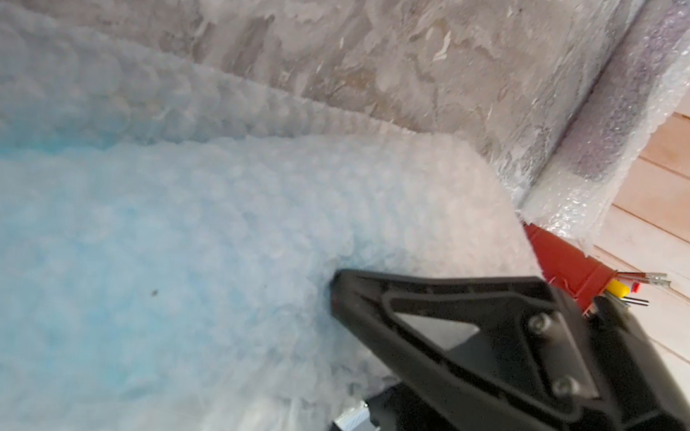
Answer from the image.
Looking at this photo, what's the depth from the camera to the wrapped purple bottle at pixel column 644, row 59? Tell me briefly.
Looks like 44.6 cm.
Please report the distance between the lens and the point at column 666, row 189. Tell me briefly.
Around 68.6 cm.
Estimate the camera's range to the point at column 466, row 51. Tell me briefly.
23.4 cm, roughly.
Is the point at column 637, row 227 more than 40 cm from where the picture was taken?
yes
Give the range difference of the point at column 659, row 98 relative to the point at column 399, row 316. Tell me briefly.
32.5 cm behind.
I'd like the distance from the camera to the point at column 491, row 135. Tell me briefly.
32.6 cm, roughly.
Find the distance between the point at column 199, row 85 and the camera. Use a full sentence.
The camera is 11.8 cm from the point at column 199, row 85.
